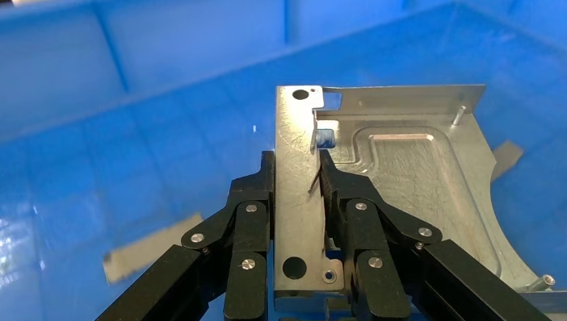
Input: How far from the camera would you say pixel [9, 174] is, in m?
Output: Approx. 0.313 metres
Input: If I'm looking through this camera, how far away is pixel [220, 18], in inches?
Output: Approx. 15.4 inches
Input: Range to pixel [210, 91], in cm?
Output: Approx. 40.5 centimetres
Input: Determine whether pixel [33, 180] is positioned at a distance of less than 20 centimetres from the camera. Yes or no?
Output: No
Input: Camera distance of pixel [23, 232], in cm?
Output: Approx. 26.5 centimetres
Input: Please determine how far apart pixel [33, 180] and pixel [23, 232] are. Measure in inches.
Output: Approx. 2.4 inches
